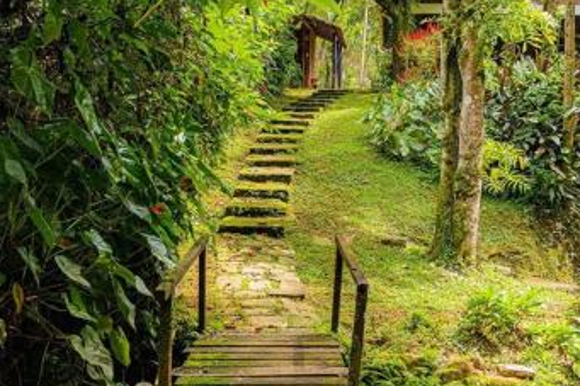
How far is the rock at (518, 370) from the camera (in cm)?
436.7
